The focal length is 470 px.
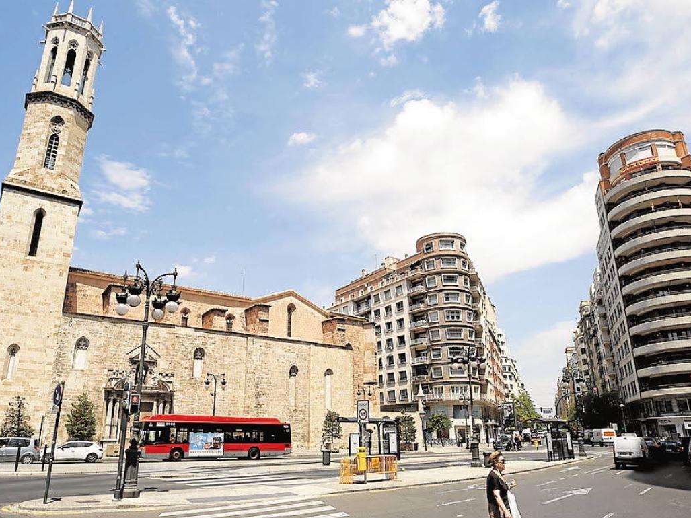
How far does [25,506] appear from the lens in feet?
35.5

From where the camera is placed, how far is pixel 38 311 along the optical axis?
33869 mm

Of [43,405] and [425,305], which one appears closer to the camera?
[43,405]

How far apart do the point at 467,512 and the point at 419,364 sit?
5529 cm

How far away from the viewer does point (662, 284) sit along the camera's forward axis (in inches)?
2062

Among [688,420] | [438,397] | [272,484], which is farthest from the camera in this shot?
[438,397]

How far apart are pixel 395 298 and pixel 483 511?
60.0 metres

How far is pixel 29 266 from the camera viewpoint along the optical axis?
34.4 m

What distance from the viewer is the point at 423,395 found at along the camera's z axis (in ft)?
206

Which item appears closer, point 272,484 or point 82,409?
point 272,484

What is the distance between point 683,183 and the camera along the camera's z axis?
55.7 m

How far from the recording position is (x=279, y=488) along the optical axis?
15482 millimetres

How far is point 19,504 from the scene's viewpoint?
37.0ft

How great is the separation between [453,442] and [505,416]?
9.19m

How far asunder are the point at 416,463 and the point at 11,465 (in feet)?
74.0

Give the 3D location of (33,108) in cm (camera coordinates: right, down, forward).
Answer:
(-2548, -1225, 3721)

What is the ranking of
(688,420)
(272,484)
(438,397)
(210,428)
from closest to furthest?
(272,484)
(210,428)
(688,420)
(438,397)

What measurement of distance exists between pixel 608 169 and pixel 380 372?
138ft

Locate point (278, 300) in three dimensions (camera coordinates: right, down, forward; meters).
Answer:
(-7.14, 4.40, 49.48)

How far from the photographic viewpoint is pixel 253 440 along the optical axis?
32.6 m

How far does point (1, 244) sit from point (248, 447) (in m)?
23.5

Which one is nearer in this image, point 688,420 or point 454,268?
point 688,420

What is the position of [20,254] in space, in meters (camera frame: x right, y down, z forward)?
(-24.48, -0.31, 34.28)
